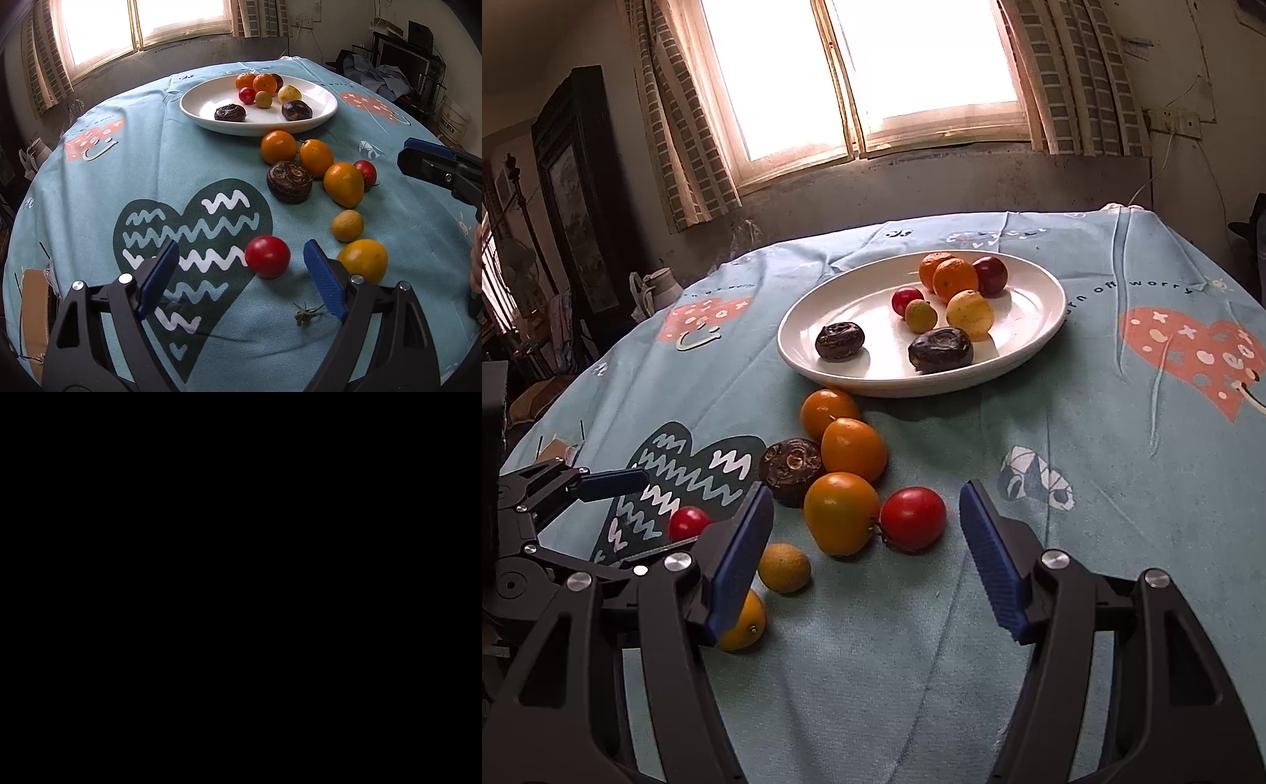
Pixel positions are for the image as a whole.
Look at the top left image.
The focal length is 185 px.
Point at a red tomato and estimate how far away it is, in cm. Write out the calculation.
Location: (267, 256)
Edges: (256, 274), (279, 237)
Size in pixels = √((279 - 256)² + (274 - 237)²) = 44 px
Actual size ≈ 2.8 cm
Distance from the camera = focal length · actual size / size in pixels = 185 · 2.8 / 44 = 11.8 cm
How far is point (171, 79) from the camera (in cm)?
49.5
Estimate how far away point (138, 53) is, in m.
0.696
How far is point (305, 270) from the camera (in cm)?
11.8
